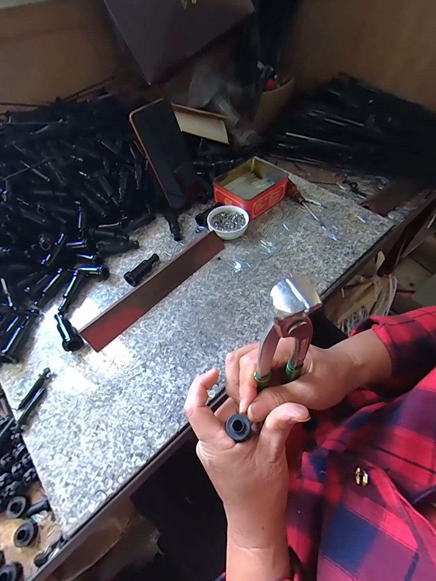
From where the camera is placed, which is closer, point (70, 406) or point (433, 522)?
point (433, 522)

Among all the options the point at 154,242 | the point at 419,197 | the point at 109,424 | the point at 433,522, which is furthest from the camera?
the point at 419,197

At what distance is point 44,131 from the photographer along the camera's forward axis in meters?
0.441

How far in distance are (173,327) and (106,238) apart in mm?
229

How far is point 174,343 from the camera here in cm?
36.2

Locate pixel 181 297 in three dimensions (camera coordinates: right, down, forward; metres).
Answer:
(-0.056, 0.011, 0.408)

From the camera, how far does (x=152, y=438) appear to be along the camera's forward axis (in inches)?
11.63

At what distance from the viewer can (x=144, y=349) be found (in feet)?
1.179

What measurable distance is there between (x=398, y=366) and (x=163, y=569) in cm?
97.2

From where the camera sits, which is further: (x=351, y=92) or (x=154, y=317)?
(x=351, y=92)

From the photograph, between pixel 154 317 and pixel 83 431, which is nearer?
pixel 83 431

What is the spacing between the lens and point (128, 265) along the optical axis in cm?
45.5

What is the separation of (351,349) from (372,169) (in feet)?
1.690

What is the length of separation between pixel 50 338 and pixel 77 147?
1.140 ft

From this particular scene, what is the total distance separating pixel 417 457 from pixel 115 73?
0.769 metres

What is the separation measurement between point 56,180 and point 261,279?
15.96 inches

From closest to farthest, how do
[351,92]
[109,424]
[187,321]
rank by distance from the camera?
1. [109,424]
2. [187,321]
3. [351,92]

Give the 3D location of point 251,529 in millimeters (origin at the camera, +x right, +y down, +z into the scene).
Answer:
(25, 179, 198)

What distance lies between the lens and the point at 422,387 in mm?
218

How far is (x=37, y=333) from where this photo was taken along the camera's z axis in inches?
15.05

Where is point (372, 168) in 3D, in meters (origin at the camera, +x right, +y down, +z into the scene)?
(0.352, -0.278, 0.602)

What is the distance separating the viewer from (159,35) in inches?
20.13

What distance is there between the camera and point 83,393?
328 mm
